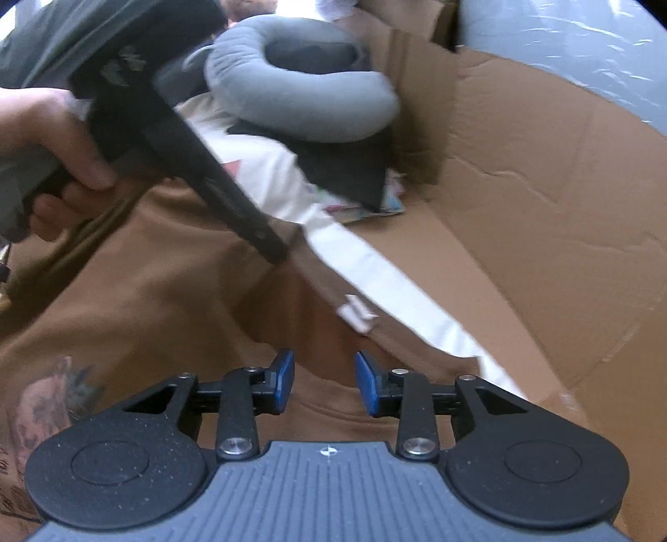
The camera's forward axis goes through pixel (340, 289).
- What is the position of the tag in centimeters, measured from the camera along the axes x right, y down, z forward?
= (1.7, 2.2, 21.0)
